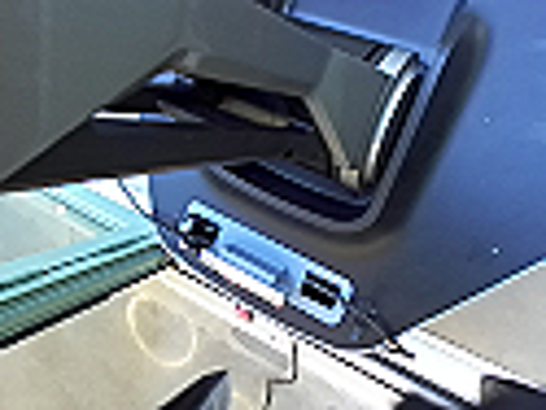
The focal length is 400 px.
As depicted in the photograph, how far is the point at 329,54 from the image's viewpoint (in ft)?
0.699

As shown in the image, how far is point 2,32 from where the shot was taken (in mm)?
87

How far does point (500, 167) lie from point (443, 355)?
464 millimetres

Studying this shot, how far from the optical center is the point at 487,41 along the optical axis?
1.029 ft

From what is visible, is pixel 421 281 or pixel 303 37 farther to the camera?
pixel 421 281

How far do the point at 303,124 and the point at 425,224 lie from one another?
0.159 m

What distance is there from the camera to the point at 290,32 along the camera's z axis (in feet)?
0.580

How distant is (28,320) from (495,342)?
0.776 meters

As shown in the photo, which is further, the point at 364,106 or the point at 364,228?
the point at 364,228

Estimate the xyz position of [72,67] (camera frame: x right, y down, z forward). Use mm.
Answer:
(-49, -34, 100)

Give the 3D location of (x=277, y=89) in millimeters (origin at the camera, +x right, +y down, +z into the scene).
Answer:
(2, -57, 193)

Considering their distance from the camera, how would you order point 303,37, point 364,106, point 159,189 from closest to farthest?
1. point 303,37
2. point 364,106
3. point 159,189

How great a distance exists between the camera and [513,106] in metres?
0.315

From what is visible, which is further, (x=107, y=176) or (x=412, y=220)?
(x=412, y=220)

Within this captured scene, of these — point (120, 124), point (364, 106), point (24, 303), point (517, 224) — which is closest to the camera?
point (120, 124)

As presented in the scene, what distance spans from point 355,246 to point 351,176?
0.303 ft

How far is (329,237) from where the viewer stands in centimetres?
38.4

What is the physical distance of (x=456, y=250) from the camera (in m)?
0.345

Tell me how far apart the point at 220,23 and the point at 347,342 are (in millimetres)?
349

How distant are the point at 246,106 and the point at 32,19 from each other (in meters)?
0.193

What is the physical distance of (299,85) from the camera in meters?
0.201

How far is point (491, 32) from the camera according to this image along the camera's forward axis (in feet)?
1.022

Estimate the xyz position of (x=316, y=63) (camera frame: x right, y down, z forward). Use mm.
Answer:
(23, -74, 204)
